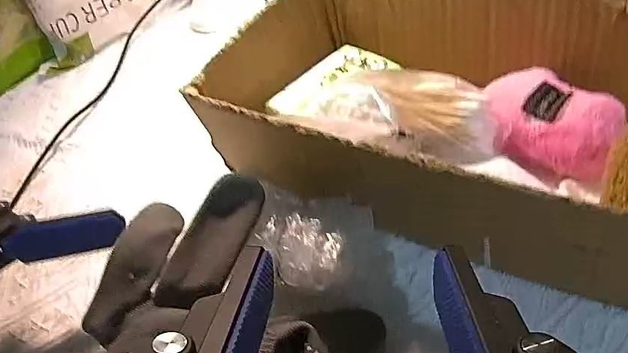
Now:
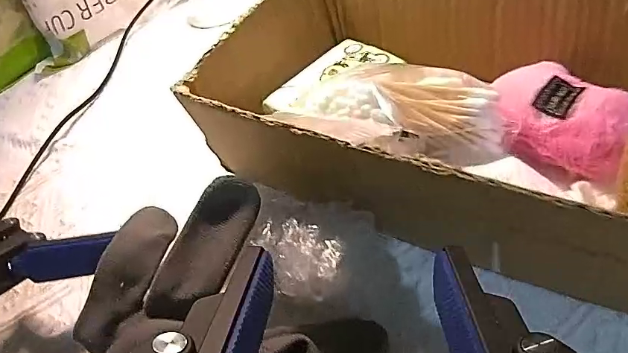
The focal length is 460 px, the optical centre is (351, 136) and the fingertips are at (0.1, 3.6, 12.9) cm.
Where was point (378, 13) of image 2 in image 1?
[377, 21]
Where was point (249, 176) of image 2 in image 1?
[254, 173]
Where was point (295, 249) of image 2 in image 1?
[298, 241]
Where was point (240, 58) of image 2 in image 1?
[245, 64]
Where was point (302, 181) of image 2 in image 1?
[305, 179]
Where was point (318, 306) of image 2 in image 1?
[319, 296]
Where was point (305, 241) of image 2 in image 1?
[308, 234]
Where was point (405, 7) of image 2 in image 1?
[404, 17]
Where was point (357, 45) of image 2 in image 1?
[356, 50]
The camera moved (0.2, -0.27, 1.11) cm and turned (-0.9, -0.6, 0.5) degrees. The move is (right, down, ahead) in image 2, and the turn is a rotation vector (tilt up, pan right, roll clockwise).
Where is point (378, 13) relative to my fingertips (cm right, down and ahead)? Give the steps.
Match in image 1: (377, 21)
Lens distortion: small
With the camera's turn undone = (377, 21) rotated by (0.9, 0.6, -0.5) degrees = (381, 13)
Disparity in x = 381 − 378 = 3 px, too small to triangulate
Depth ≈ 26.2 cm
Right of the camera ≈ 1.6 cm
Down from the camera ≈ -7.2 cm
Offset = (right, down, depth) − fingertips = (1.6, -7.2, 26.2) − (0.1, 3.6, 12.9) = (1.5, -10.8, 13.3) cm
Would closing now pinch that exact spot? no
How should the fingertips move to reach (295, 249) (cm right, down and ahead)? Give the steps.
Match in image 1: (298, 241)
Lens distortion: small
With the camera's turn undone = (298, 241) rotated by (0.9, 0.6, -0.5) degrees = (304, 234)
Disparity in y = 234 − 249 = -15 px
Pixels from centre = 234 − 136 = 98 px
Depth = (focal length × move down − pixels from centre × move ahead) ÷ disparity = (460 × (-0.27) − 98 × 1.11) ÷ (-15) = (-124.2 − 108.78) ÷ (-15) = -232.98 ÷ (-15) = 15.5 cm
Right of the camera = (x − centre x) × depth ÷ focal length = (295 − 351) × 15.5 ÷ 460 = -1.9 cm
Down from the camera = (y − centre y) × depth ÷ focal length = (249 − 136) × 15.5 ÷ 460 = 3.8 cm
Offset = (right, down, depth) − fingertips = (-1.9, 3.8, 15.5) − (0.1, 3.6, 12.9) = (-2.0, 0.2, 2.6) cm
Would closing now pinch that exact spot? no
